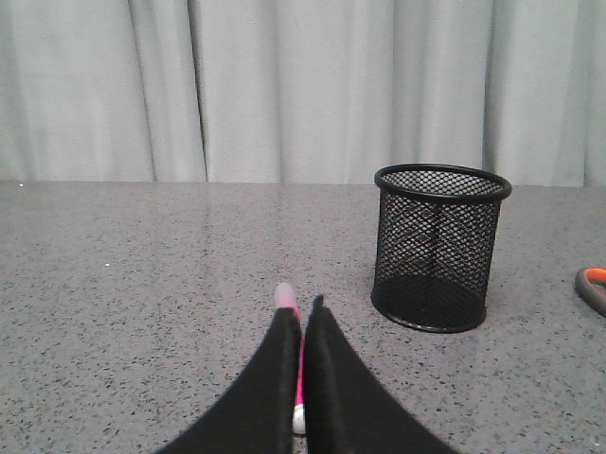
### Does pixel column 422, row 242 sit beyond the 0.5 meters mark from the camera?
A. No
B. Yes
A. No

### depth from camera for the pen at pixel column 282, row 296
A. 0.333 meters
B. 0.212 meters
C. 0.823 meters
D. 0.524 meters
A. 0.333 meters

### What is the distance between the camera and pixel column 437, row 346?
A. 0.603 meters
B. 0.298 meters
B. 0.298 meters

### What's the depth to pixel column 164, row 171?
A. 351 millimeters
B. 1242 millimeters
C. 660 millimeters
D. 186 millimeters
C. 660 millimeters

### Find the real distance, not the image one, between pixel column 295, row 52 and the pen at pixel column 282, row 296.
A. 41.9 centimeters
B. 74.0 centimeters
A. 41.9 centimeters

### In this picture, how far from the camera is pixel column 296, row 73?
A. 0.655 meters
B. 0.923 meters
A. 0.655 meters

